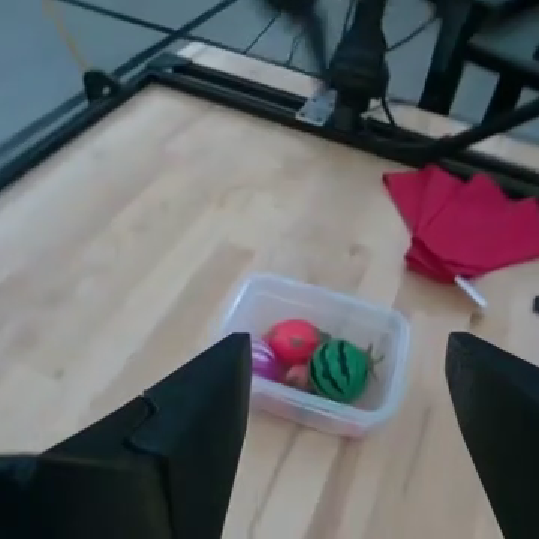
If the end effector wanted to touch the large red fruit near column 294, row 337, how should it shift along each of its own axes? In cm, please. left 2.7 cm, then down 17.2 cm, then forward 34.3 cm
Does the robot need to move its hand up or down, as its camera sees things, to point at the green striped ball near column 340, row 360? down
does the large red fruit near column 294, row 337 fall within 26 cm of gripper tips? no
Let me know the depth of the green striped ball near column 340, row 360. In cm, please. 45.4 cm
